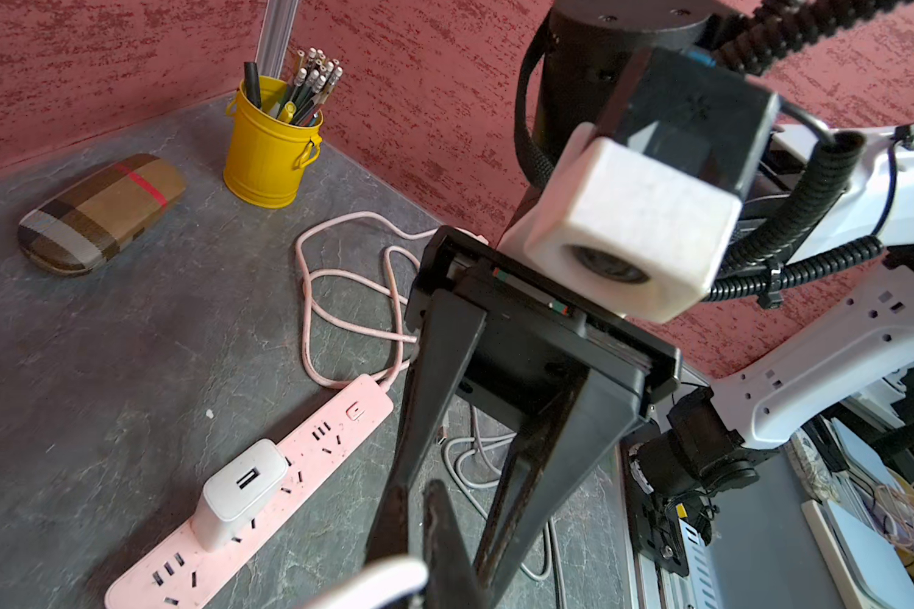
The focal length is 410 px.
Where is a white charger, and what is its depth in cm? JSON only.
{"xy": [243, 491], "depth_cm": 23.6}
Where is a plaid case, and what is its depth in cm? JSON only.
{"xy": [100, 211], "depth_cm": 36.6}
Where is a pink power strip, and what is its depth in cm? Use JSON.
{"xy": [212, 561], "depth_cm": 25.6}
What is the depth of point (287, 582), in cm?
29.0
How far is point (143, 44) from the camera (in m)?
0.47
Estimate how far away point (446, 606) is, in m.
0.06
